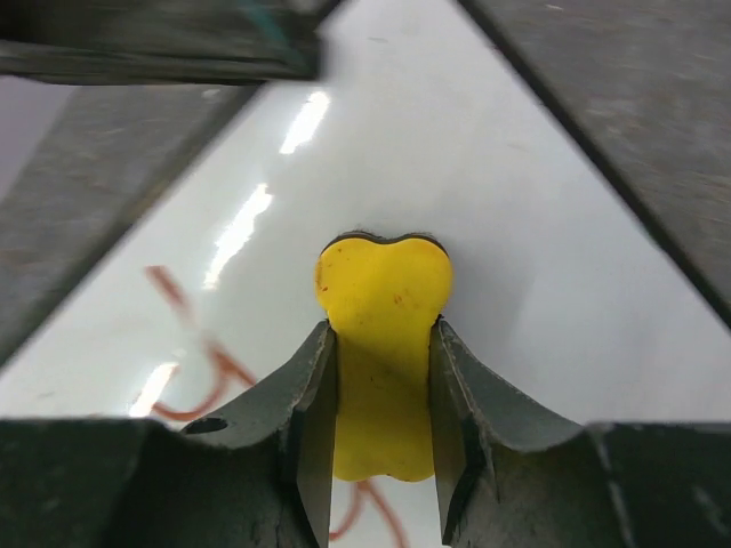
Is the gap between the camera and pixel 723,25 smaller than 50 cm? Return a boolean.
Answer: true
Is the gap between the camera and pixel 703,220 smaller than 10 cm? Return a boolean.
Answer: false
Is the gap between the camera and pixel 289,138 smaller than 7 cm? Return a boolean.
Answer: false
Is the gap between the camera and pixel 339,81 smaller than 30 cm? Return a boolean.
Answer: true
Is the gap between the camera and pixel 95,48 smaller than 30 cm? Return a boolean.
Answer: true
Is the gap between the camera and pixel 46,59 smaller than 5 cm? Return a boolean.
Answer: false
